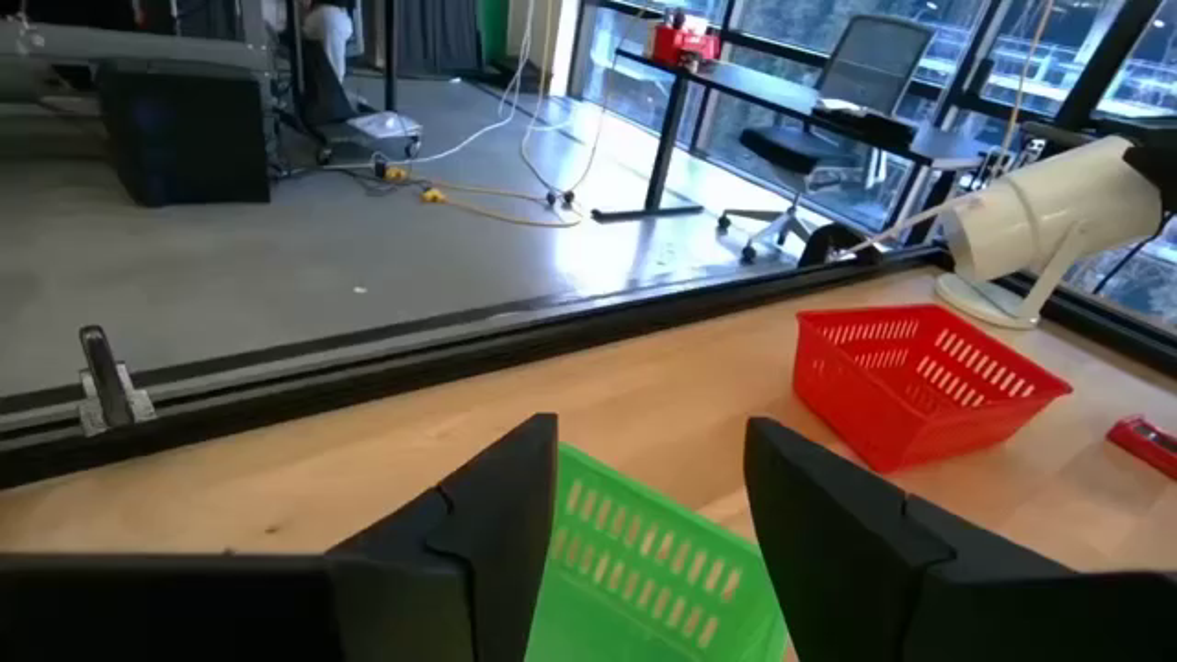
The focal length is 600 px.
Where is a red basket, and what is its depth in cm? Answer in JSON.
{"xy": [916, 387], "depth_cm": 45.6}
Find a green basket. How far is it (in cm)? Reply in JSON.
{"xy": [655, 594], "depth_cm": 24.3}
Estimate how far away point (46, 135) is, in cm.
260.8
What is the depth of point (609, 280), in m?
2.478
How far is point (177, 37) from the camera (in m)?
2.133
